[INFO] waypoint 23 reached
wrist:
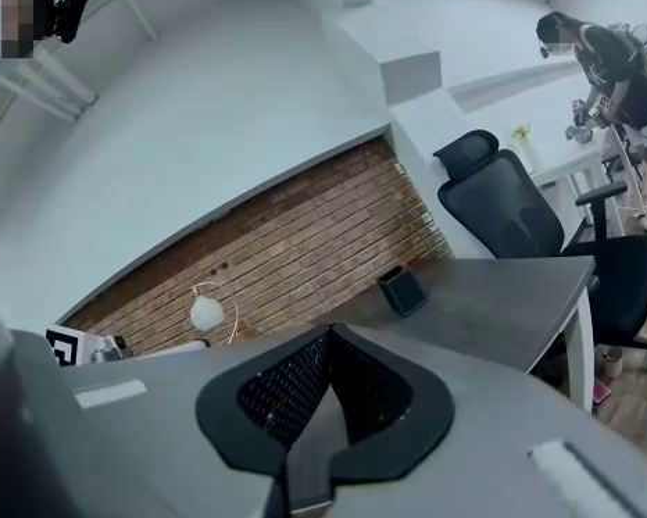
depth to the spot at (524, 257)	633 mm.
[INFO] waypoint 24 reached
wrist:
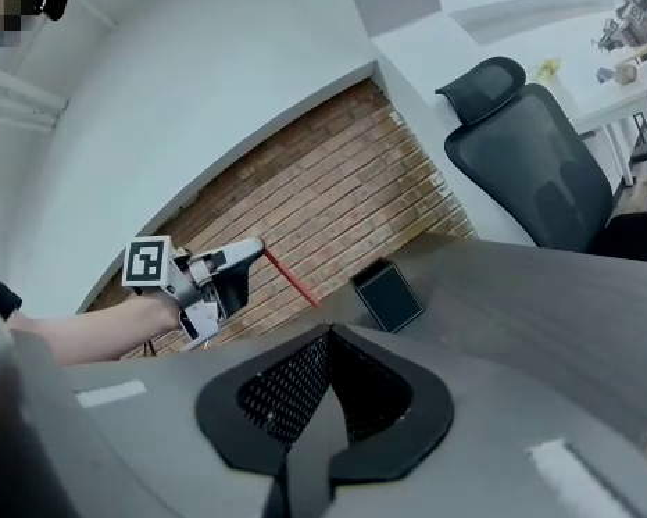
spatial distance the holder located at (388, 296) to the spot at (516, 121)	652 mm.
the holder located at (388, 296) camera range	379 mm.
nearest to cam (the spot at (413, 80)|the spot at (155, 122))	The spot at (413, 80).
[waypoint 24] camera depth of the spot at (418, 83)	512 mm.
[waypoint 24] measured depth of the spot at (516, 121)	393 mm.
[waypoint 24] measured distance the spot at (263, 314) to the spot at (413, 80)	1082 mm.
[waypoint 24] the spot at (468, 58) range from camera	457 mm.
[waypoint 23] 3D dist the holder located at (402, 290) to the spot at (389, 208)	583 mm.
